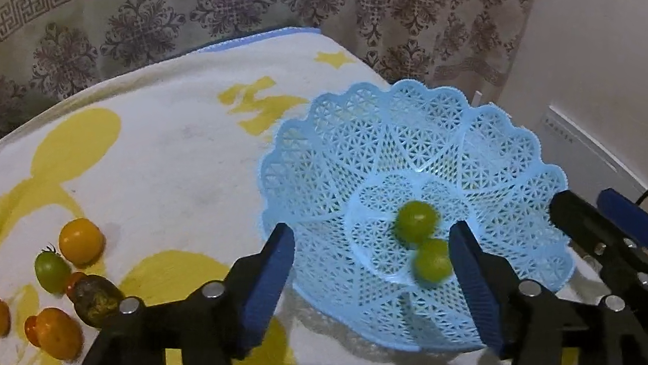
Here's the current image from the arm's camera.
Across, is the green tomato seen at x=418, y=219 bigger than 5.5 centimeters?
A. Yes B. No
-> B. No
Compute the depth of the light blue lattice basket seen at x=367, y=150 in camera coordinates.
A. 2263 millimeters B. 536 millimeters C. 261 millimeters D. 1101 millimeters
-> C. 261 millimeters
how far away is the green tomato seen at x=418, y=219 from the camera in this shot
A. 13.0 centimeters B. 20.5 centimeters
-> B. 20.5 centimeters
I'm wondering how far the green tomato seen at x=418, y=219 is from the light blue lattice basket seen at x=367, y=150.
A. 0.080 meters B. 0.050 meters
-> A. 0.080 meters
